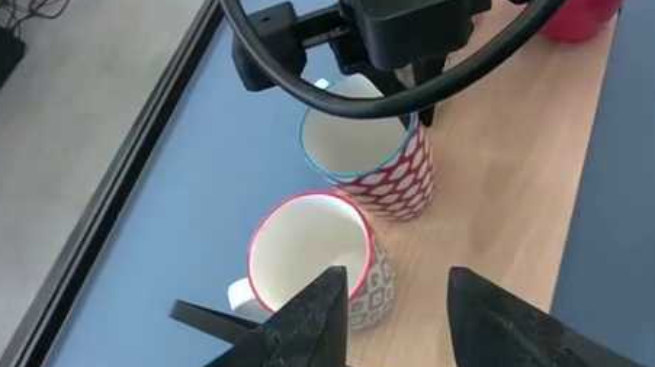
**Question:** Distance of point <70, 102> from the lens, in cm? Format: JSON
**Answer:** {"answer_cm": 202.4}

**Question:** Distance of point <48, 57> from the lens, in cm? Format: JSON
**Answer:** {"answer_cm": 220.8}

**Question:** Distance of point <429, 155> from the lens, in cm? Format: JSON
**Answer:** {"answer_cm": 34.1}

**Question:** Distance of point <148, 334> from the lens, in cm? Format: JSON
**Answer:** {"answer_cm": 47.7}

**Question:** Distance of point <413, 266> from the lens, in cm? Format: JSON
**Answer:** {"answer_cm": 36.5}

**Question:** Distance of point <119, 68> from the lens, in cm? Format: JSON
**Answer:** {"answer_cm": 199.8}

